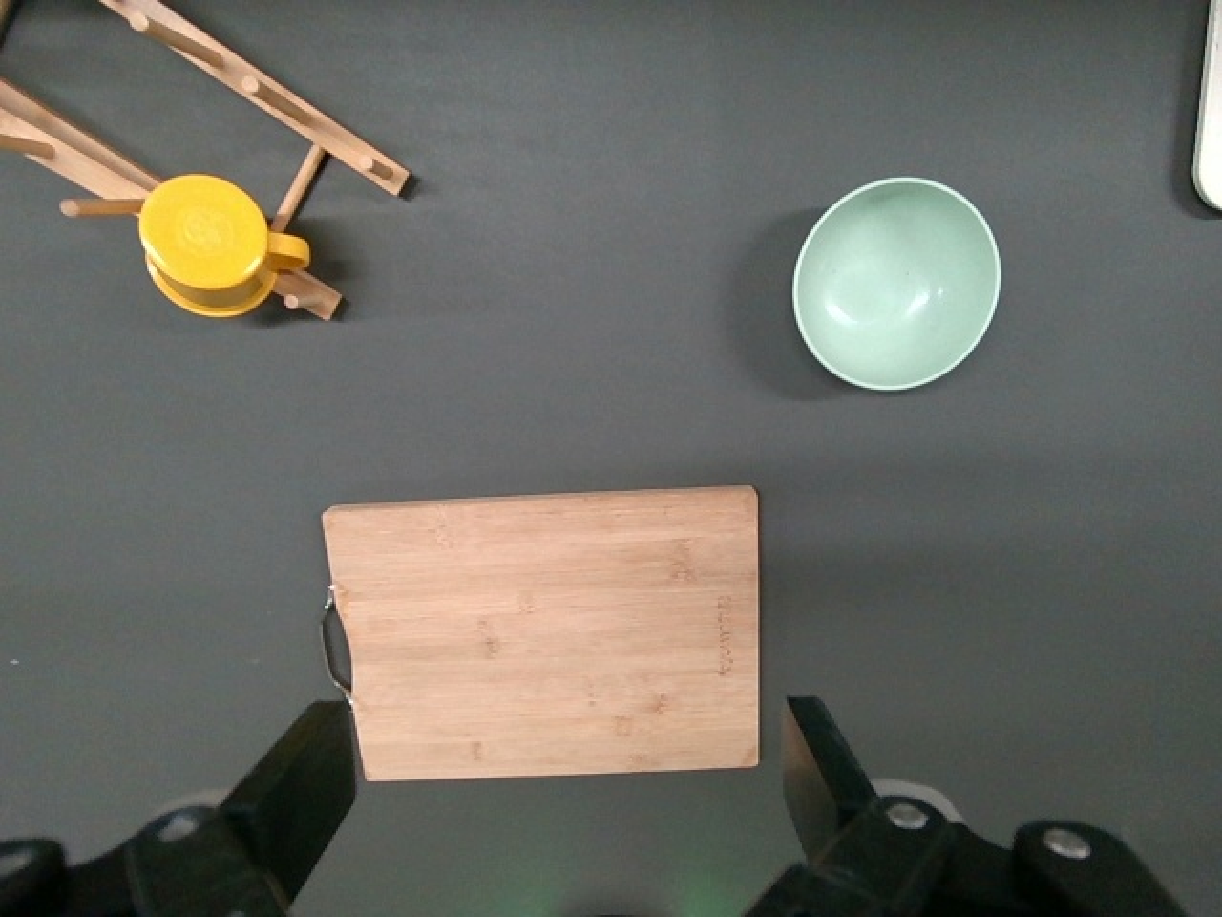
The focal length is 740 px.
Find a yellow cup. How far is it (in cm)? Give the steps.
Location: (214, 256)
Endpoints: (148, 197), (267, 295)
Apparent span = sqrt((267 - 148)**2 + (295 - 197)**2) = 154 px
True span ~ 8.8 cm
Distance = focal length * true span / apparent span = 740 * 8.8 / 154 = 42.3 cm
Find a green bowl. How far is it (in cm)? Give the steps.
Location: (898, 276)
Endpoints: (896, 178), (896, 388)
Apparent span = 388 - 178 = 210 px
True span ~ 13.5 cm
Distance = focal length * true span / apparent span = 740 * 13.5 / 210 = 47.6 cm
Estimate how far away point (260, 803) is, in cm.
11.4
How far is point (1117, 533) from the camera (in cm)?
57.3
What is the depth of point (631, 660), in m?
0.59
